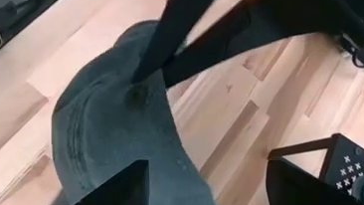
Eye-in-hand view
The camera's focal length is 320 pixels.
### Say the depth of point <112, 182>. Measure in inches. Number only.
3.3

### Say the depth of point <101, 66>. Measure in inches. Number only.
5.6

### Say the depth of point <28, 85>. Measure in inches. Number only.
16.9

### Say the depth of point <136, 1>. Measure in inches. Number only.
20.2

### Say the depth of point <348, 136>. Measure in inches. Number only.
22.0

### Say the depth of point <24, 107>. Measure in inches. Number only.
16.5

